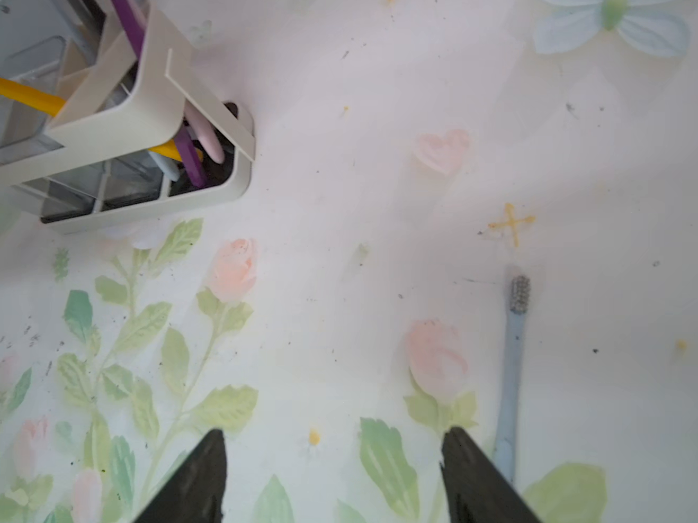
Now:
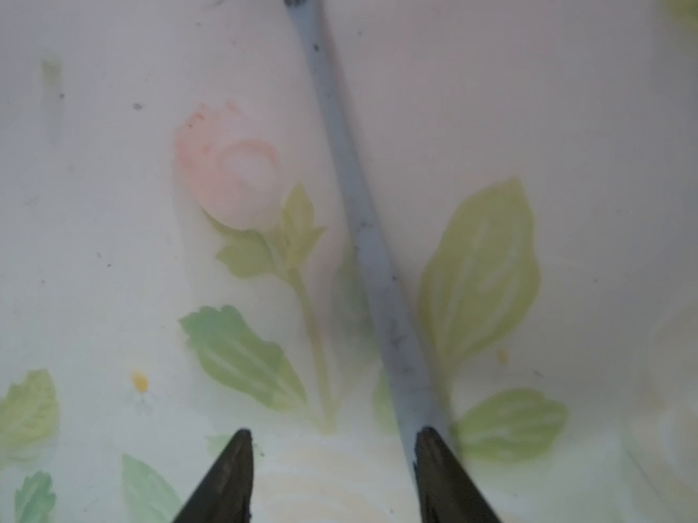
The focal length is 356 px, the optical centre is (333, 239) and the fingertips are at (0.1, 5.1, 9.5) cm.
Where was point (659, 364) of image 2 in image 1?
out of view
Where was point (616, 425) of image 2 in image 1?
out of view
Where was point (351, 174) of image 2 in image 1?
[507, 407]
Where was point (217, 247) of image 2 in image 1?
[407, 393]
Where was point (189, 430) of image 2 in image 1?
[328, 488]
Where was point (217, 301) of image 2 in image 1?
[390, 422]
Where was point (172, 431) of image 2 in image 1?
[316, 481]
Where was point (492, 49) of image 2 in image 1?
[612, 395]
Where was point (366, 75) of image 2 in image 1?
[537, 365]
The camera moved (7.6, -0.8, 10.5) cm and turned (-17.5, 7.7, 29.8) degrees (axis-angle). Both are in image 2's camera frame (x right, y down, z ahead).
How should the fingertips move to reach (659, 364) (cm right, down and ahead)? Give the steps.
Same point in image 1: out of view, so can't triangulate
Depth by eye ≈ 9.9 cm
Right of the camera ≈ 9.1 cm
Down from the camera ≈ 3.2 cm
From the fingertips = (right, down, depth) - fingertips = (9.1, 3.2, 9.9) - (0.1, 5.1, 9.5) = (9.0, -1.9, 0.4) cm
Between the fingers? no
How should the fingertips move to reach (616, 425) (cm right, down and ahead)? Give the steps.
Same point in image 1: out of view, so can't triangulate
Depth by eye ≈ 10.4 cm
Right of the camera ≈ 8.3 cm
Down from the camera ≈ 5.1 cm
From the fingertips = (right, down, depth) - fingertips = (8.3, 5.1, 10.4) - (0.1, 5.1, 9.5) = (8.2, 0.0, 0.9) cm
Between the fingers? no
